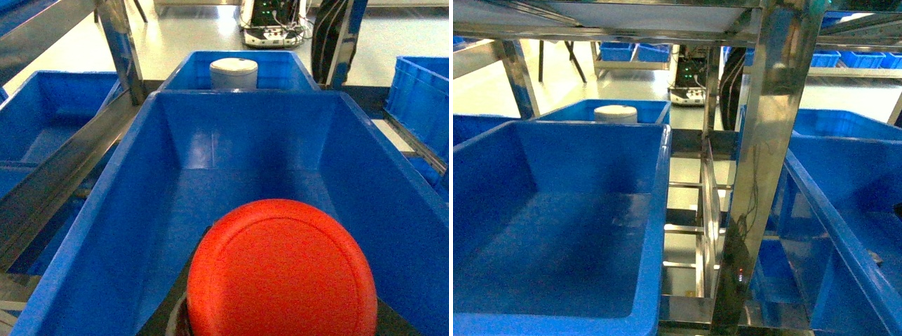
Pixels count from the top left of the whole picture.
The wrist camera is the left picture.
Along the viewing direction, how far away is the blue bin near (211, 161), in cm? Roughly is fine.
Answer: It's about 60 centimetres away.
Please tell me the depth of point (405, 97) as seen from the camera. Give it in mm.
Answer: The depth is 815 millimetres.
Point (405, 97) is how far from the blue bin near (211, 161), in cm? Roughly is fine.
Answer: Approximately 62 centimetres.
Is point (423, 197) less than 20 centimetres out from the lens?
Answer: no
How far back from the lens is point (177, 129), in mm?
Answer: Close to 556 millimetres.
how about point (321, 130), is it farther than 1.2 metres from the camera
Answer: no
